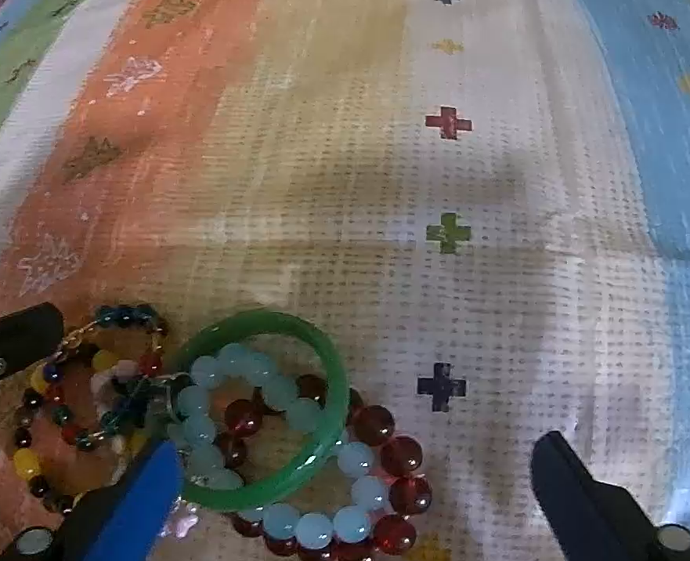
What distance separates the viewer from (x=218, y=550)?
0.14 m

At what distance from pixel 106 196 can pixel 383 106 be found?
0.14 metres

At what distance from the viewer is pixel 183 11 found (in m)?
0.29

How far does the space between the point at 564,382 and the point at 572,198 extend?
7.7 centimetres

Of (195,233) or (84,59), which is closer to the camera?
(195,233)

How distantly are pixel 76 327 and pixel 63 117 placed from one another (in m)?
0.16

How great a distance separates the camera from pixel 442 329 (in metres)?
0.16

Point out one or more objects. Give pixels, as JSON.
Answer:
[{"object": "green bangle", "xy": [258, 410]}, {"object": "pale blue bead bracelet", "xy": [313, 520]}]

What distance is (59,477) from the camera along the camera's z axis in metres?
0.16

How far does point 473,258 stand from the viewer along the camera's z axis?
6.80 inches

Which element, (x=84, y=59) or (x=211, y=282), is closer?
(x=211, y=282)

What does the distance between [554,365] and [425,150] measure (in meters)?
0.10

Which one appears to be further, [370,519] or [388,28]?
[388,28]

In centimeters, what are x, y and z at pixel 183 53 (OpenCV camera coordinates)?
(-10.0, -14.2, 26.4)

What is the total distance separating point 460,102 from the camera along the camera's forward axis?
0.21 meters

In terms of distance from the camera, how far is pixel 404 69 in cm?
22.5

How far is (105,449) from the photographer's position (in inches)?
6.54

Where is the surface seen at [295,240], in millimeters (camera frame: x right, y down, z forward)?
(-19, -16, 189)
